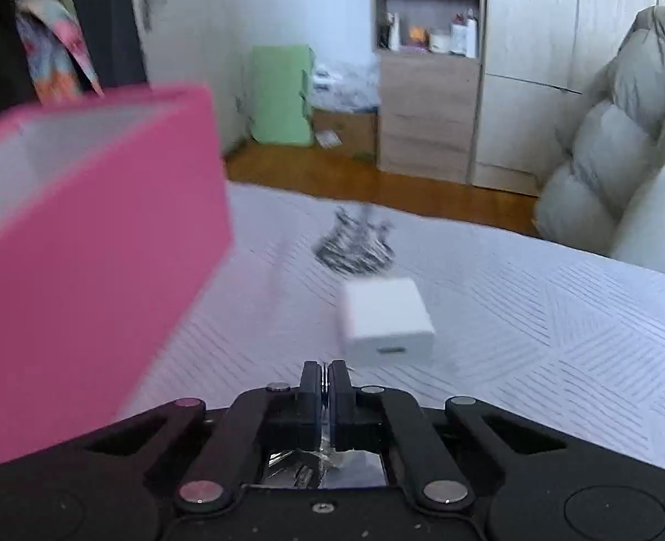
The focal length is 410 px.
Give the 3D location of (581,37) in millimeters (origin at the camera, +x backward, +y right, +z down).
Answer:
(-1312, 1051, -978)

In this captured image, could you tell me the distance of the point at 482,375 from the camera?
19.1 centimetres

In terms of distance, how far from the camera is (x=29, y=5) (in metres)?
0.656

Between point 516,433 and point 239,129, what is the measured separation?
2534 mm

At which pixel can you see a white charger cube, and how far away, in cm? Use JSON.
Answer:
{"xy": [386, 319], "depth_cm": 19.5}

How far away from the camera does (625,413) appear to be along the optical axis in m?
0.163

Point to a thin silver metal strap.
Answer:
(311,469)

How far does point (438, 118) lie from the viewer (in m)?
1.792

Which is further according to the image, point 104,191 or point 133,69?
point 133,69

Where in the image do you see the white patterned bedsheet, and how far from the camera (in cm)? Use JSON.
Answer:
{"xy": [550, 338], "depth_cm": 20.7}

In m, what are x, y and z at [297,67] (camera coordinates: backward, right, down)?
(-2.137, -0.193, -1.138)

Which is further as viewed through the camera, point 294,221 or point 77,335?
point 294,221

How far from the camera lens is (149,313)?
0.622 ft

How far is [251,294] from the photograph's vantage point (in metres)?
0.242

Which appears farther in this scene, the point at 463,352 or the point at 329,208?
the point at 329,208

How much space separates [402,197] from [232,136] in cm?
110.4

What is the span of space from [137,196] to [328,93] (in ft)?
6.724

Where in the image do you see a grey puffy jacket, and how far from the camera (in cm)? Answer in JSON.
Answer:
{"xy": [661, 143], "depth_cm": 47.8}

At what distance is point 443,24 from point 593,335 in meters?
1.945

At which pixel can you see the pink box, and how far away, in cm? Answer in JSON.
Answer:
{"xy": [67, 249], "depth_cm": 13.0}

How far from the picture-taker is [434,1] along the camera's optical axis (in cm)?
162.3

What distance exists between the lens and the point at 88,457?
5.9 centimetres
